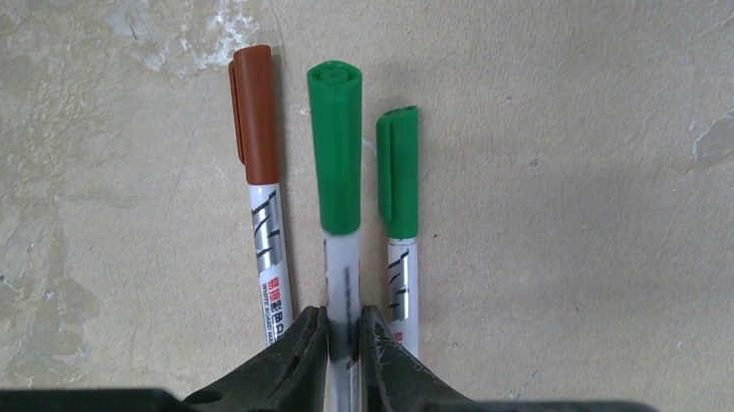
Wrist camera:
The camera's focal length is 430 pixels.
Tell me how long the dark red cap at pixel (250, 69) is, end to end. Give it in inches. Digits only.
1.6
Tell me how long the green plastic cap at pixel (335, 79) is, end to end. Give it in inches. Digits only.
1.5
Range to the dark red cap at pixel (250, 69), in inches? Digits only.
5.1
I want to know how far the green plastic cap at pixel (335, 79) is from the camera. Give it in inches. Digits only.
3.4
